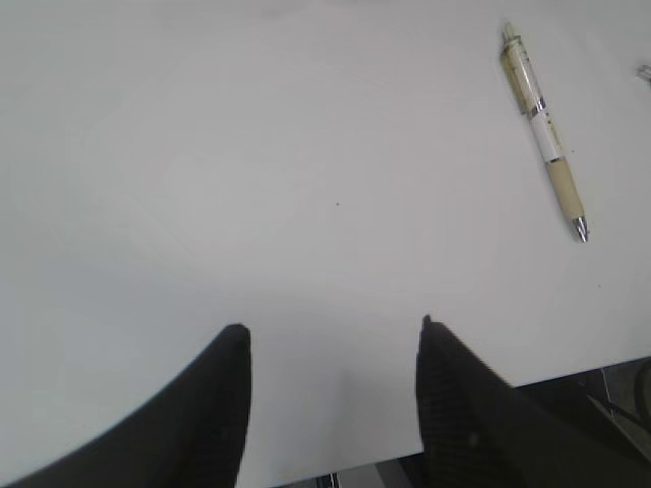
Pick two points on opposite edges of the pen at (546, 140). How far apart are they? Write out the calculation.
Physical span ≈ 14.6 cm
Endpoints: (503, 30), (586, 240)
Apparent span = sqrt((586 - 503)^2 + (240 - 30)^2) = 226 px
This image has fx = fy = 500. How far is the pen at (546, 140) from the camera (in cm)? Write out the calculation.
Distance from the camera = focal length * physical span / apparent span = 500 * 14.6 / 226 = 32.3 cm
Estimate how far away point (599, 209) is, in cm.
32.5
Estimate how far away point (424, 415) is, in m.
0.112
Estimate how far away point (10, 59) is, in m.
0.307
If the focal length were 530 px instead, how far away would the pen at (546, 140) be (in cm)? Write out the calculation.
Distance from the camera = focal length * physical span / apparent span = 530 * 14.6 / 226 = 34.2 cm
